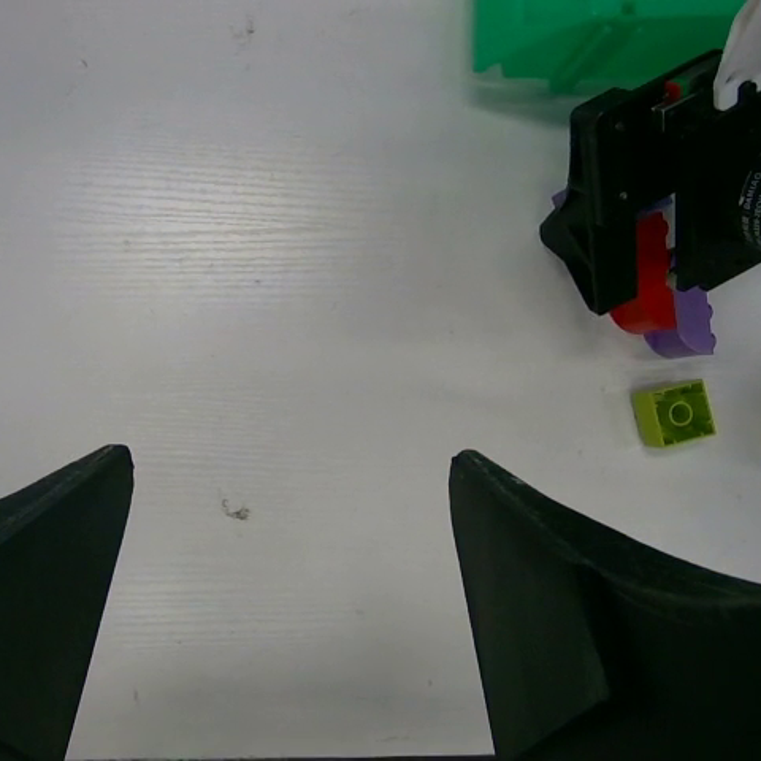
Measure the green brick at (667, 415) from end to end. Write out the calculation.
True span: about 3.8 cm
Endpoints: (638, 422), (709, 406)
Apparent span = sqrt((709 - 638)^2 + (422 - 406)^2) = 73 px
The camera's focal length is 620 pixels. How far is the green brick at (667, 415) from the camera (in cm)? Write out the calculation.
Depth = focal length * true span / apparent span = 620 * 3.8 / 73 = 32.3 cm
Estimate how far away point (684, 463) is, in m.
0.36
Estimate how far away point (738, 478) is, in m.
0.36
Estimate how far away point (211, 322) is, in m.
0.35
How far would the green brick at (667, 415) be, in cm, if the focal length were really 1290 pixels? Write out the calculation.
Depth = focal length * true span / apparent span = 1290 * 3.8 / 73 = 67.2 cm
